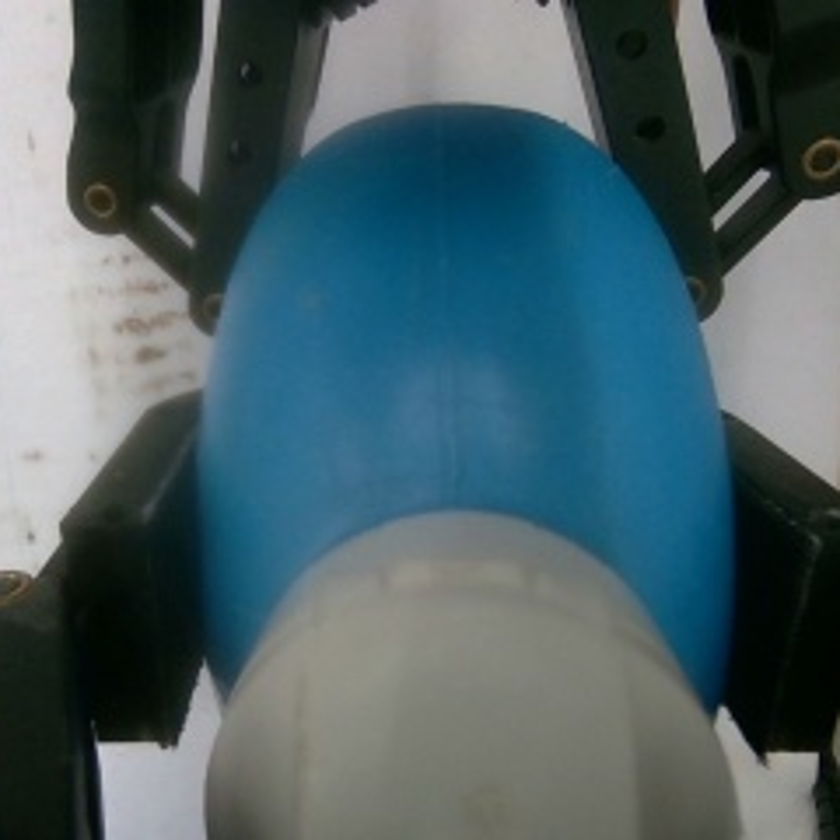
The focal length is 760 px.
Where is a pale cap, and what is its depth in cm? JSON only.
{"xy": [474, 698], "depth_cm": 5.5}
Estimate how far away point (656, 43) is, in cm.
8.0
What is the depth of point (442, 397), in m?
0.071
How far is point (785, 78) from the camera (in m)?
0.080
